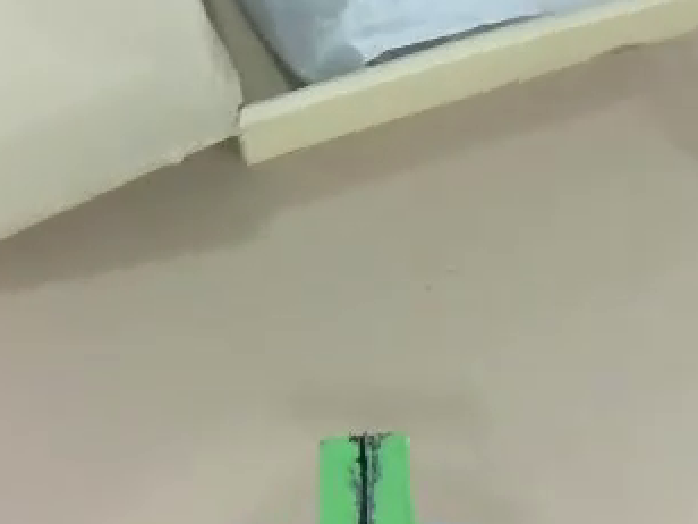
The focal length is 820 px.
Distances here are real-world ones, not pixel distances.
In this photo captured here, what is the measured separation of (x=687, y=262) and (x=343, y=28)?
0.222 metres

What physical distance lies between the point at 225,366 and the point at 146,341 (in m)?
0.037

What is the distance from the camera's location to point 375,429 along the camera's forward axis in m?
0.369

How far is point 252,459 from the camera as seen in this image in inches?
14.32

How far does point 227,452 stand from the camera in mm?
363

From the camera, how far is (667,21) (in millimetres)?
301

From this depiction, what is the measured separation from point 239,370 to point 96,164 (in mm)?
137

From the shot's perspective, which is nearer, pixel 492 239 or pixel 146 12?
pixel 146 12

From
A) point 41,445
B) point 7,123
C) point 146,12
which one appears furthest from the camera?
point 41,445

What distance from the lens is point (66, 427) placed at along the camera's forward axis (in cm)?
35.6

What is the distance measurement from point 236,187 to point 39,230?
0.092 meters

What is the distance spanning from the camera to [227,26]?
36.0 cm

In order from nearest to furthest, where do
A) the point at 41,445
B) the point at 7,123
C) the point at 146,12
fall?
the point at 146,12, the point at 7,123, the point at 41,445

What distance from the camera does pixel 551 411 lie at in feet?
1.236

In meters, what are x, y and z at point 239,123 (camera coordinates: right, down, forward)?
(-0.033, -0.041, 0.242)

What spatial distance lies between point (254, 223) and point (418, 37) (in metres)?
0.137

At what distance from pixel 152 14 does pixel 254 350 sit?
6.62 inches

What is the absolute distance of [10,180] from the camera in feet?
0.931

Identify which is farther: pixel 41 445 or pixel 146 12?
pixel 41 445

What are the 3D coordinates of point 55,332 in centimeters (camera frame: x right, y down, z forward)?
(-13.2, 3.3, 35.5)

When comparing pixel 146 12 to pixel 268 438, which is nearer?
pixel 146 12

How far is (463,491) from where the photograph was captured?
0.373 m

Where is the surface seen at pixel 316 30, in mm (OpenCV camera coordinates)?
(-11, -81, 281)
